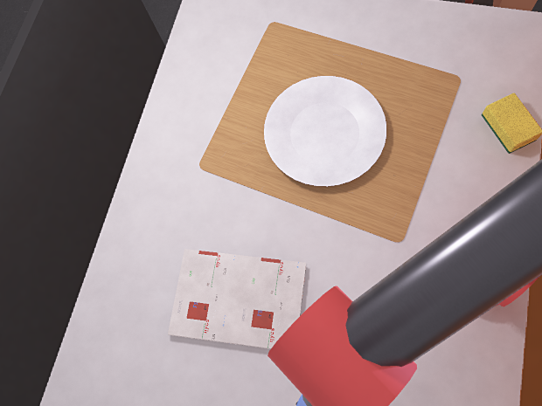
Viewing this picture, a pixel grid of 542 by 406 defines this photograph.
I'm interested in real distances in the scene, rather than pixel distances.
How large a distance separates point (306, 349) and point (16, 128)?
0.757 metres

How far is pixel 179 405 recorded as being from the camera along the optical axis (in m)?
0.806

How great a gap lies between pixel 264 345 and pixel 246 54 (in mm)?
582

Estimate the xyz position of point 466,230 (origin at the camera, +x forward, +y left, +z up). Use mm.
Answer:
(389, -159, -22)

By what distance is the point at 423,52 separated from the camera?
3.148ft

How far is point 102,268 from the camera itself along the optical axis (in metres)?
0.897

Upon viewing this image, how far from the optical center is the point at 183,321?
2.740 ft

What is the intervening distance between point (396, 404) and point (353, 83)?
57.8 cm

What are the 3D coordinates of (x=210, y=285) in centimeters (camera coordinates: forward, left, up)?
(84.9, 10.6, -14.5)

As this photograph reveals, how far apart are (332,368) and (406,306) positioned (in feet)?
0.268

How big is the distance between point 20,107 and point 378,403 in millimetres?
835

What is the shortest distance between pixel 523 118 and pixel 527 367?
1.562ft

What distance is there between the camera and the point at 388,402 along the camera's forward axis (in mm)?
394

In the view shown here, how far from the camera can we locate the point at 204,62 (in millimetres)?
1012

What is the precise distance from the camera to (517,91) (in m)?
0.910

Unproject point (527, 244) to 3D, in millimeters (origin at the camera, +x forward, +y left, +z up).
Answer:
(360, -194, -31)

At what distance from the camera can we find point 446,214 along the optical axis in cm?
85.3

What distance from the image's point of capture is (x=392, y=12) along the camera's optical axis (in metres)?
0.997
